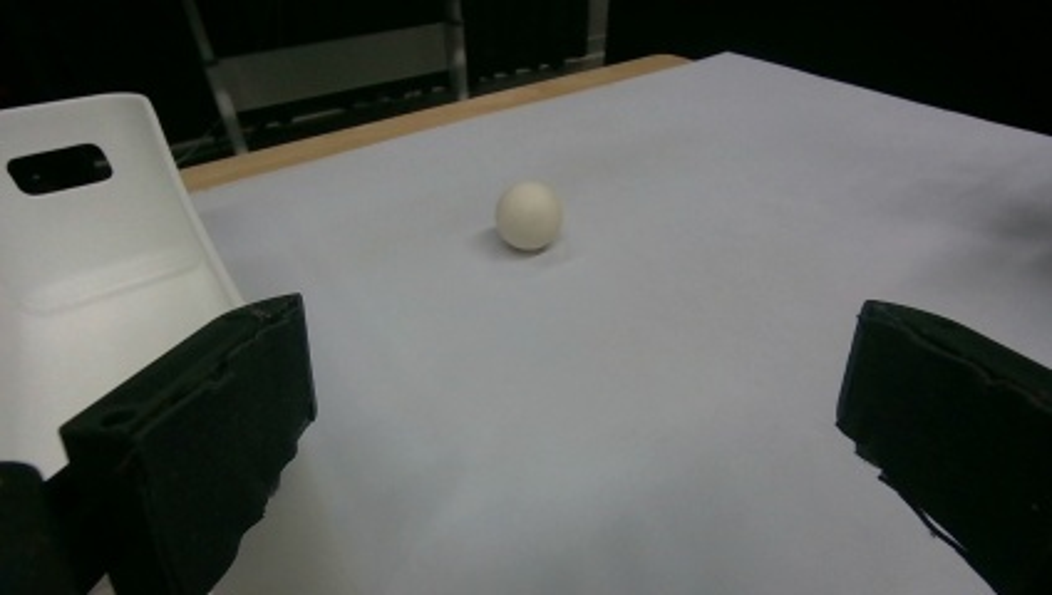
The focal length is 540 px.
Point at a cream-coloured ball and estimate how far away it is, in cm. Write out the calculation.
Location: (532, 204)
Edges: (529, 182), (529, 249)
Size in the image = 249 - 182 = 67 px
Actual size ≈ 3.8 cm
Distance from the camera = focal length · actual size / size in the image = 540 · 3.8 / 67 = 30.6 cm
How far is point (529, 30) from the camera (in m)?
2.262
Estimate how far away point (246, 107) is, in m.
1.581
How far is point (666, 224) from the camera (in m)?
0.350
